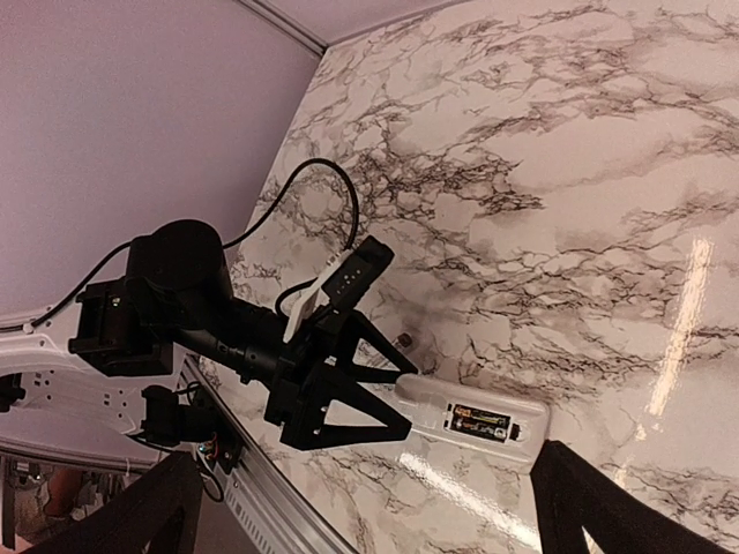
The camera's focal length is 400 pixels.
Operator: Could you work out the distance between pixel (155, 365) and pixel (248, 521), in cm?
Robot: Straight line: 34 centimeters.
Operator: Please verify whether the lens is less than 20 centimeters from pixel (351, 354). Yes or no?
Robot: No
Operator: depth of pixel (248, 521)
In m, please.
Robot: Estimated at 0.48 meters.
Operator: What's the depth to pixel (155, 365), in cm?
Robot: Close to 28 centimeters.
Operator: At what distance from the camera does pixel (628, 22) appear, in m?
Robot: About 0.29 meters from the camera.
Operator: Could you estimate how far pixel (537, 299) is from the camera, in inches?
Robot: The depth is 12 inches.
